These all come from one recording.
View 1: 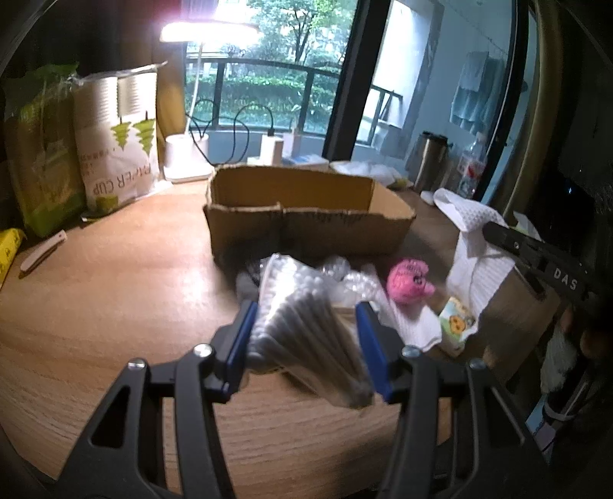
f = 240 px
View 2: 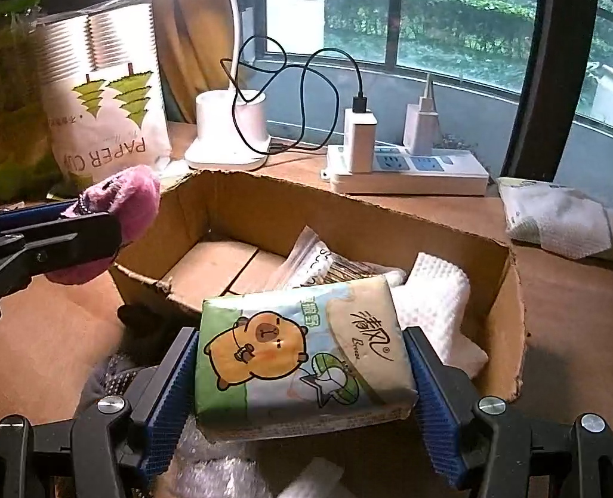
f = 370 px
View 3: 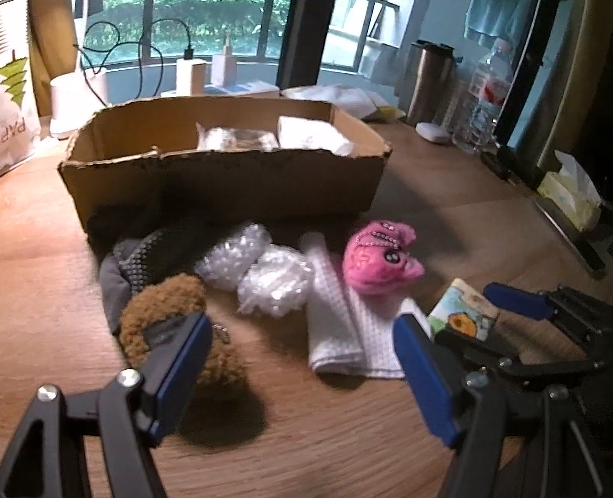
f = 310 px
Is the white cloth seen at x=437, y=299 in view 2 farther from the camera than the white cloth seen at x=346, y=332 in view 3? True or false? True.
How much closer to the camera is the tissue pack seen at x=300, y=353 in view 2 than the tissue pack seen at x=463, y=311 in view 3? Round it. 9 cm.
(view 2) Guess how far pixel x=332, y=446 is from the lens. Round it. ~19 cm.
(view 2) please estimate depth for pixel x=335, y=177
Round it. ~39 cm.
